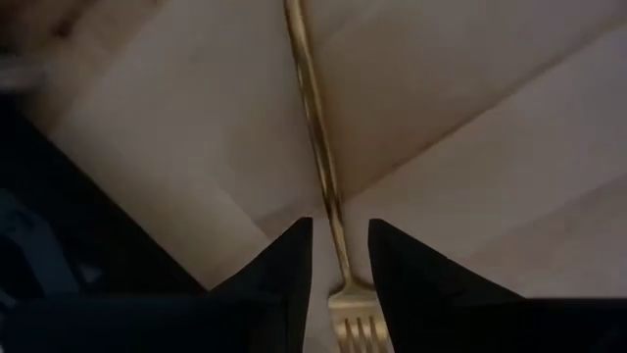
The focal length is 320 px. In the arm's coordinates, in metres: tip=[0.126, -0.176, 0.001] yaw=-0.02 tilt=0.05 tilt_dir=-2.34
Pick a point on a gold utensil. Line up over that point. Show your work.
Gold utensil: at (354, 303)
Where the gripper would land: (343, 219)
Offset right in the picture ≈ 0.006 m
Offset up in the picture ≈ -0.040 m
Picture right, in the arm's axes = (cos(yaw), sin(yaw)) = (cos(-0.02), sin(-0.02)) = (1.000, -0.020)
Picture up, in the arm's axes = (-sin(yaw), cos(yaw)) = (0.020, 1.000)
Move = offset right * picture right + offset up * picture up = 0.006 * (1.000, -0.020) + (-0.040) * (0.020, 1.000) = (0.005, -0.040) m
Target = tip + move = (0.126, -0.176) + (0.005, -0.040) = (0.131, -0.216) m
Length of the move = sqrt(0.005^2 + (-0.040)^2) = 0.040 m
Lined up before the move (within 0.02 m)? 0.040 >= 0.02, so no
